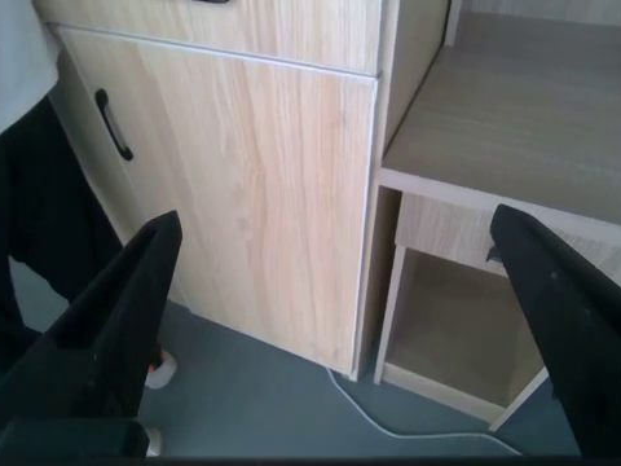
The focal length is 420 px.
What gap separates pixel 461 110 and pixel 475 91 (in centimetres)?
5.2

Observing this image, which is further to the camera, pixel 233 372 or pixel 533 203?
pixel 233 372

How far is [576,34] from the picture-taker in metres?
0.689

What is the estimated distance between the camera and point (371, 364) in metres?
1.032

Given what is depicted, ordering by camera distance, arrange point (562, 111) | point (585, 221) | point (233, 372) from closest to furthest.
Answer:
point (585, 221) → point (562, 111) → point (233, 372)

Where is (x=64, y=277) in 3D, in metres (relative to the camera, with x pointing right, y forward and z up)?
(-0.434, 0.727, -0.080)

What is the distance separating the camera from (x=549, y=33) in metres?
0.696

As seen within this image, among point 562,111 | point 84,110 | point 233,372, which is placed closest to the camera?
point 562,111

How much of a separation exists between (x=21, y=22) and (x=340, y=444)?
933 millimetres

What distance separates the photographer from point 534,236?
11.3 cm

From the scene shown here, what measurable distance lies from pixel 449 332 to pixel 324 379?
0.315 meters

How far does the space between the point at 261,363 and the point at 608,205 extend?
808mm

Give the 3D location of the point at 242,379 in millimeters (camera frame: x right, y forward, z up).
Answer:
(-164, 1014, -359)

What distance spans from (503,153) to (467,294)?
23.13 inches

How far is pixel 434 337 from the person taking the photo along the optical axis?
0.972 metres

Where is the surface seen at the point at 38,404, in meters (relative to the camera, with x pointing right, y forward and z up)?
(-0.046, 0.069, -0.029)

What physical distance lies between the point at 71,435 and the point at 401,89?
1.683 ft

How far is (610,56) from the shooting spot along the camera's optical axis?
64.3cm

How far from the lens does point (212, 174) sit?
636 mm

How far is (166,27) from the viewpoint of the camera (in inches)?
19.11

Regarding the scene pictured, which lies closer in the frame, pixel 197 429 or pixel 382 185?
pixel 382 185

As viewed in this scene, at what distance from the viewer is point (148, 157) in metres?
0.668

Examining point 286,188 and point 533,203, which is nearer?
point 533,203
